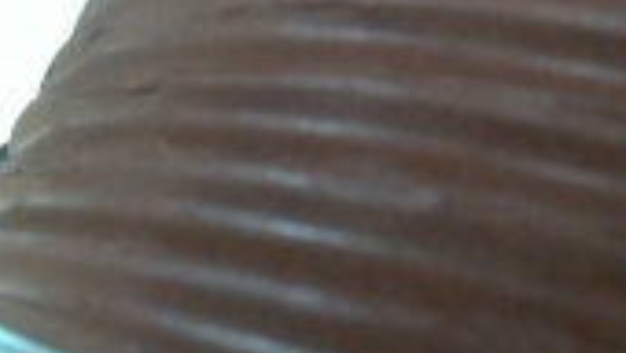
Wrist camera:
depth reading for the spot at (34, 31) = 16.1 cm
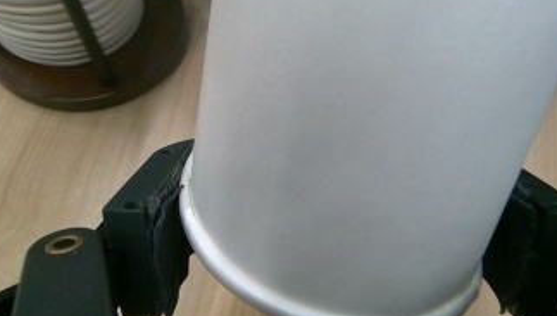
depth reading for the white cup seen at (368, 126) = 5.4 cm
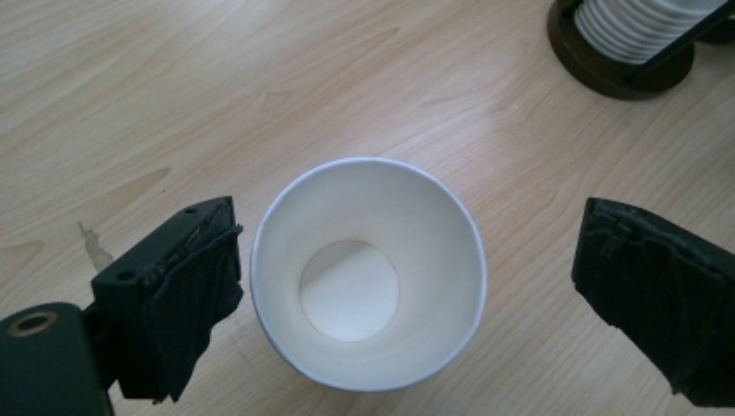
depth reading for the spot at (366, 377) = 11.9 cm
